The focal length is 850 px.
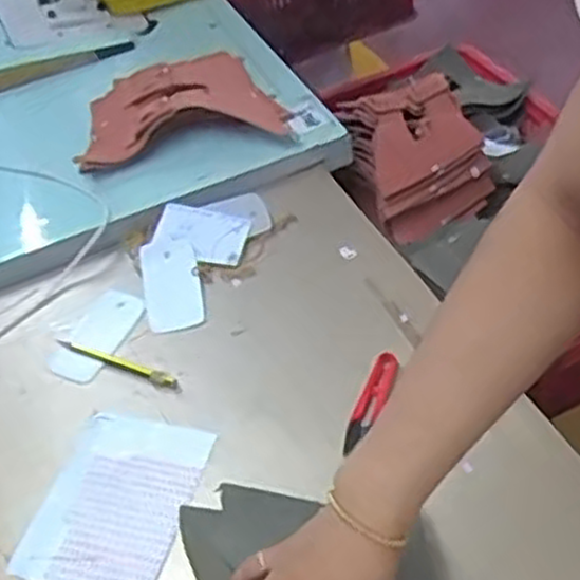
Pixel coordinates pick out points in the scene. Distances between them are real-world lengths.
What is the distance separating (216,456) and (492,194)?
535 millimetres

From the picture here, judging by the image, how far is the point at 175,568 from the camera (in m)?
0.61

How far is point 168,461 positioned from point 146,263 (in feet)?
0.72

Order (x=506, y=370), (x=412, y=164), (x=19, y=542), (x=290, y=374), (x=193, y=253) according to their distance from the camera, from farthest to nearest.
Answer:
(x=412, y=164) > (x=193, y=253) > (x=290, y=374) > (x=19, y=542) > (x=506, y=370)

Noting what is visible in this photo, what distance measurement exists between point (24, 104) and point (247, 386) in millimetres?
535

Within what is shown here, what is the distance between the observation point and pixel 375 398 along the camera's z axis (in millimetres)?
681

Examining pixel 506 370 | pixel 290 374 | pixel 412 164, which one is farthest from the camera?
pixel 412 164

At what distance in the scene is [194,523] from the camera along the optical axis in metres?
0.64

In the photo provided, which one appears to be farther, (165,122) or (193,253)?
(165,122)

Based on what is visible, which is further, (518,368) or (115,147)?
(115,147)

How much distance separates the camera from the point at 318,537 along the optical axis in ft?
1.60

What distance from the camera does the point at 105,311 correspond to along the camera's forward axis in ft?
2.64

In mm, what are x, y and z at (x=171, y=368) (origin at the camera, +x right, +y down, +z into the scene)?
(-102, 68, 740)

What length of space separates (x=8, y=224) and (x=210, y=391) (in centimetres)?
45.3

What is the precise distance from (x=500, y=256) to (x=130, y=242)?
49.3 cm

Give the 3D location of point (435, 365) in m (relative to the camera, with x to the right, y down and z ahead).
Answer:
(0.079, 0.041, 0.457)

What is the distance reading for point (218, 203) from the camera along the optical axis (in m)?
0.86

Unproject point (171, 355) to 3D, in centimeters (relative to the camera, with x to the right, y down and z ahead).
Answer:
(-10.4, 5.8, 75.0)

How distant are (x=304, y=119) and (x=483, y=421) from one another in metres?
0.54

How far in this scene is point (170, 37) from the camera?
3.593ft

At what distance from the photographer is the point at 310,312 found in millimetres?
762

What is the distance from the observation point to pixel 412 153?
39.65 inches
